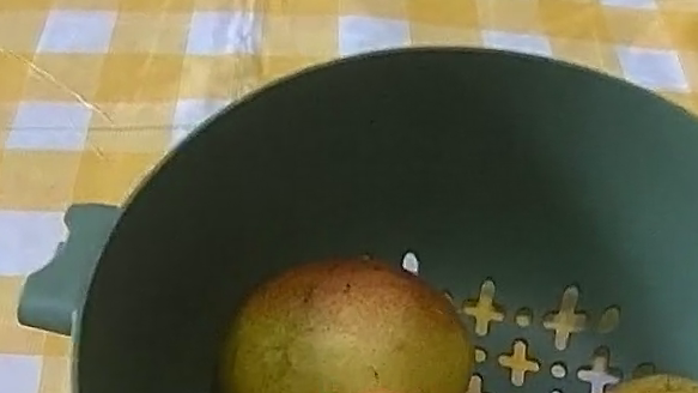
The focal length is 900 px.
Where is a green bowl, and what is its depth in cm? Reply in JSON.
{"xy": [600, 231], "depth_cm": 27.3}
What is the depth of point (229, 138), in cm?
21.7
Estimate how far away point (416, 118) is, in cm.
24.9
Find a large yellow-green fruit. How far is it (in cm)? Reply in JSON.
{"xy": [321, 334], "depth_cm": 21.3}
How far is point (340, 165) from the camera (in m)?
0.248
